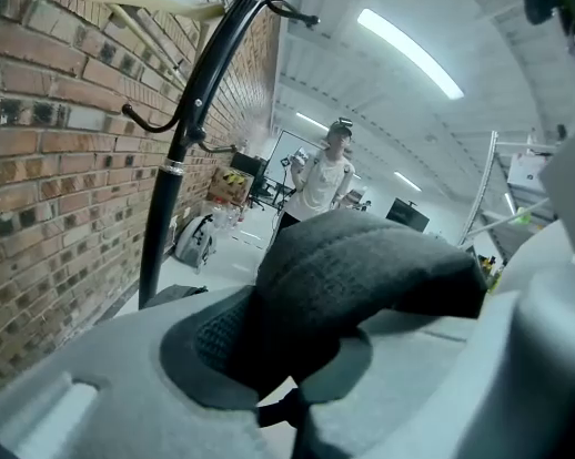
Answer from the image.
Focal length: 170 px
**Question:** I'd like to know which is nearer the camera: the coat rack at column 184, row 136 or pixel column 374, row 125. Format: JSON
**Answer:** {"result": "coat rack at column 184, row 136"}

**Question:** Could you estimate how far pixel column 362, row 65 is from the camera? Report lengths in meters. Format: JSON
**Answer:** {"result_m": 1.60}

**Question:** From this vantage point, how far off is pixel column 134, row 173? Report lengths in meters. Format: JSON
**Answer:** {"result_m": 0.47}

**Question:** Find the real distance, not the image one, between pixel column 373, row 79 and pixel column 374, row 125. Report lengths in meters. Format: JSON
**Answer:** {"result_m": 1.50}

